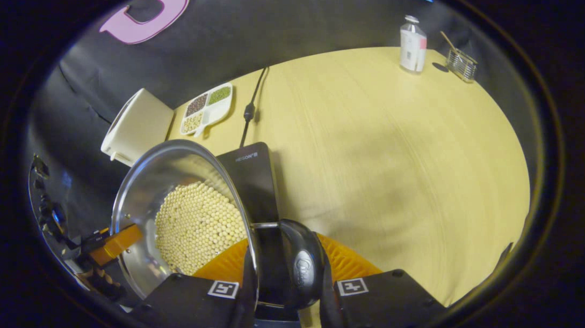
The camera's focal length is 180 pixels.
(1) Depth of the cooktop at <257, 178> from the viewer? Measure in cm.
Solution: 20.2
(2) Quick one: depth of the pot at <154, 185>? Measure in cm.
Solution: 19.9
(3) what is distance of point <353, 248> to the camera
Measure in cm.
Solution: 18.7
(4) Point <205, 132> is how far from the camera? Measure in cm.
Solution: 34.4
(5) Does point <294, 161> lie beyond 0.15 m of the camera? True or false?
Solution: True.
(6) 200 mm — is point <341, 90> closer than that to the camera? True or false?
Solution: False.
